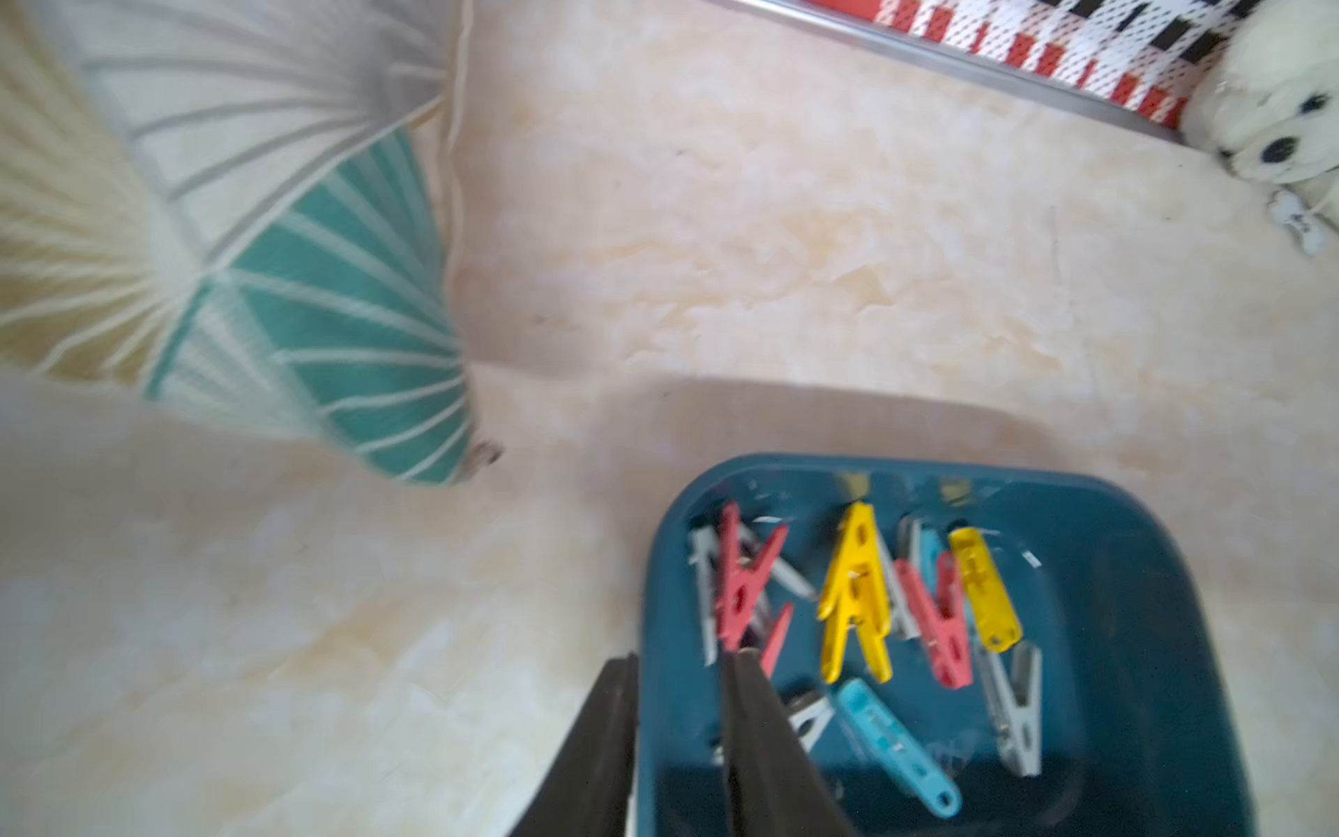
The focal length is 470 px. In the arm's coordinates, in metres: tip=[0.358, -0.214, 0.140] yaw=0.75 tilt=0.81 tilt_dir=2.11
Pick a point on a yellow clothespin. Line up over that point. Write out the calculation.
Yellow clothespin: at (853, 600)
Where the gripper would land: (617, 623)
Error right in the picture ≈ 0.107 m
Error up in the picture ≈ 0.009 m
Picture right, in the arm's axes = (cos(yaw), sin(yaw)) = (cos(0.75), sin(0.75)) = (0.732, 0.682)
Picture up, in the arm's axes = (-sin(yaw), cos(yaw)) = (-0.682, 0.732)
Move = error right * picture right + error up * picture up = 0.107 * (0.732, 0.682) + 0.009 * (-0.682, 0.732) = (0.072, 0.080) m
Goal = tip + move = (0.358, -0.214) + (0.072, 0.080) = (0.430, -0.134) m
Length of the move = sqrt(0.072^2 + 0.080^2) = 0.108 m
Lined up already (within 0.02 m)? 0.108 >= 0.02, so no
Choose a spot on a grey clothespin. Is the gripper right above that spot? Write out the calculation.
Grey clothespin: at (1011, 692)
Where the gripper would land: (617, 623)
Error right in the picture ≈ 0.192 m
Error up in the picture ≈ -0.031 m
Picture right, in the arm's axes = (cos(yaw), sin(yaw)) = (cos(0.75), sin(0.75)) = (0.732, 0.682)
Picture up, in the arm's axes = (-sin(yaw), cos(yaw)) = (-0.682, 0.732)
Move = error right * picture right + error up * picture up = 0.192 * (0.732, 0.682) + (-0.031) * (-0.682, 0.732) = (0.162, 0.108) m
Goal = tip + move = (0.358, -0.214) + (0.162, 0.108) = (0.520, -0.106) m
Length of the move = sqrt(0.162^2 + 0.108^2) = 0.195 m
Lined up (within 0.02 m)? 0.195 >= 0.02, so no
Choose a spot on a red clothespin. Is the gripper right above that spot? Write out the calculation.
Red clothespin: at (941, 617)
Where the gripper would land: (617, 623)
Error right in the picture ≈ 0.153 m
Error up in the picture ≈ 0.001 m
Picture right, in the arm's axes = (cos(yaw), sin(yaw)) = (cos(0.75), sin(0.75)) = (0.732, 0.682)
Picture up, in the arm's axes = (-sin(yaw), cos(yaw)) = (-0.682, 0.732)
Move = error right * picture right + error up * picture up = 0.153 * (0.732, 0.682) + 0.001 * (-0.682, 0.732) = (0.111, 0.105) m
Goal = tip + move = (0.358, -0.214) + (0.111, 0.105) = (0.469, -0.109) m
Length of the move = sqrt(0.111^2 + 0.105^2) = 0.153 m
Lined up (within 0.02 m)? 0.153 >= 0.02, so no
